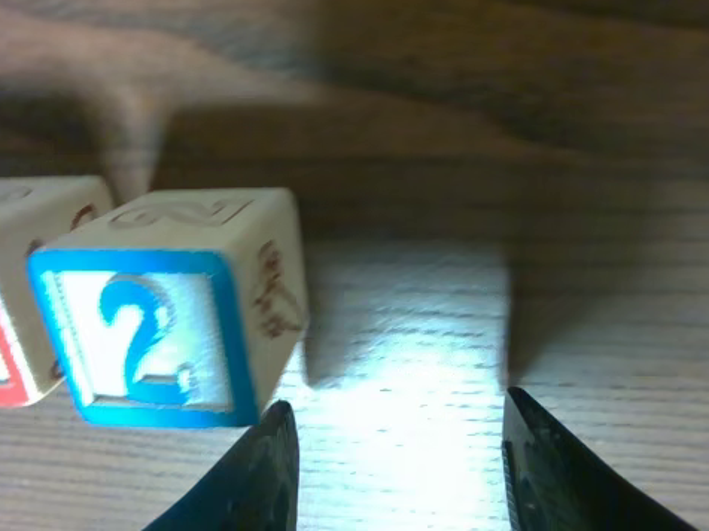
Query: State the lateral offset of the block at x=169, y=286 with respect to the gripper tips.
Result: Left by 2.9 centimetres
Query: Up or down in my own frame, to aim at the block at x=169, y=286?
Result: Up
